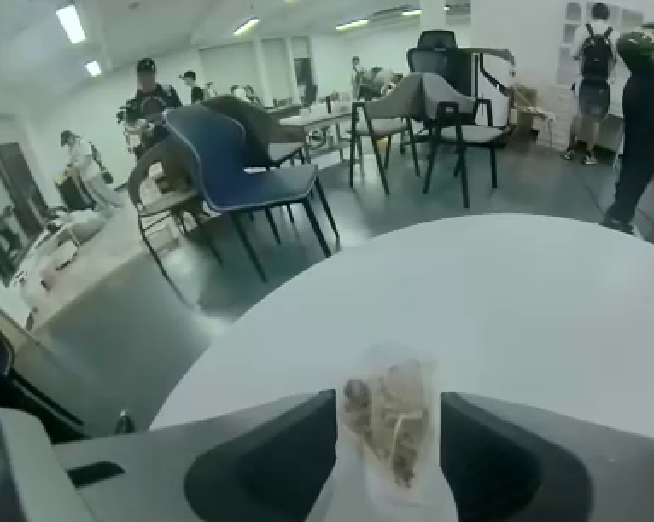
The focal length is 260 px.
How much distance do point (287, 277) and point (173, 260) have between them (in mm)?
996

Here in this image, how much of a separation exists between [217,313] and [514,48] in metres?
4.728

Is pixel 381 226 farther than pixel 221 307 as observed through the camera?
Yes

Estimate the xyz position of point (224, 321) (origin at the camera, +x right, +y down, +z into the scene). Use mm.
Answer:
(-497, 285, 1230)

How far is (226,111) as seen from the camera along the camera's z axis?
122.0cm

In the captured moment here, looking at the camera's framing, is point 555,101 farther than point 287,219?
Yes

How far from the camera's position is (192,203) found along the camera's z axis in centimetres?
140.6

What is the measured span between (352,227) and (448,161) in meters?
1.505

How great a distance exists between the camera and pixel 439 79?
59.68 inches

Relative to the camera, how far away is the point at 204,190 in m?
1.021

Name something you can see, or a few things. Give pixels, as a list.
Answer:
- wrapper [385,423]

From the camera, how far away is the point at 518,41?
238.0cm

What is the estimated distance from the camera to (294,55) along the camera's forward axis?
15.992 ft

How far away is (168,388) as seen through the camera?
3.285 ft

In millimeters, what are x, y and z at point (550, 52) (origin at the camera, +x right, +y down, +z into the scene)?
(2816, -2928, 2091)

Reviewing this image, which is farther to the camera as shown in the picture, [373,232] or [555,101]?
[555,101]

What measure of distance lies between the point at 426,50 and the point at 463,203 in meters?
1.531

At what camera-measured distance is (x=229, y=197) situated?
3.778 feet
